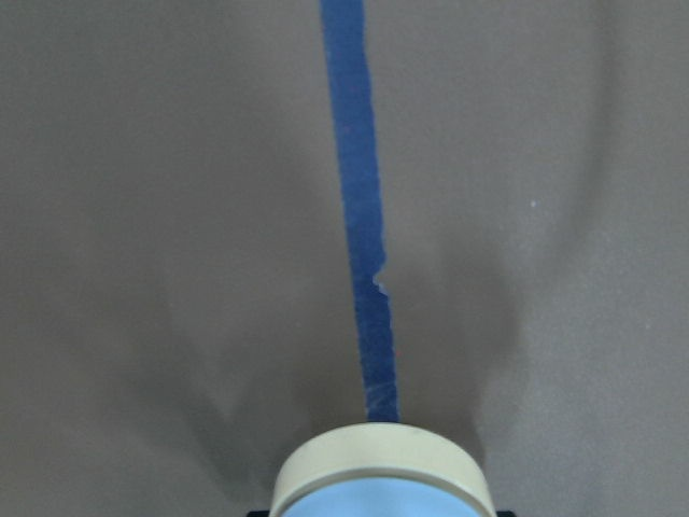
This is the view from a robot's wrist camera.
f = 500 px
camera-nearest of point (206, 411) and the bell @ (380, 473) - The bell @ (380, 473).
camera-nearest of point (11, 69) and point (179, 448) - Point (11, 69).
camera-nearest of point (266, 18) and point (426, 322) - Point (266, 18).
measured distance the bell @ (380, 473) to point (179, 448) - 75 millimetres.
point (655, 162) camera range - 122 millimetres.
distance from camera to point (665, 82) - 115 millimetres.
